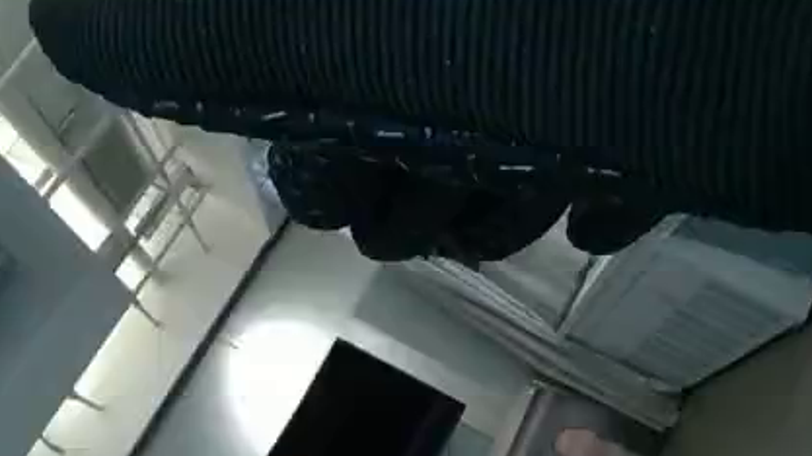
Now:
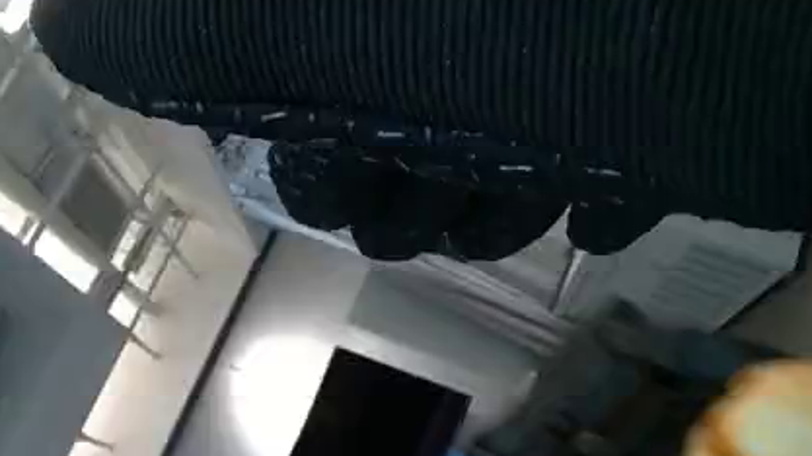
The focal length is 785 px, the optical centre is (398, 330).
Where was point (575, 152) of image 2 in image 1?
on the gripper
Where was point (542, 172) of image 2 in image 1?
on the gripper
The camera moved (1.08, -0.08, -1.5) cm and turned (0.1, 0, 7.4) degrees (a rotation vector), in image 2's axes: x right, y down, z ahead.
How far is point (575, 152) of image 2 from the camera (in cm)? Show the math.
Match in image 1: it moves with the camera, so can't triangulate
Depth by eye ~ 9.7 cm
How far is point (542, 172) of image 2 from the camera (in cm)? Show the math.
Match in image 1: it moves with the camera, so can't triangulate
Depth by eye ~ 10.0 cm
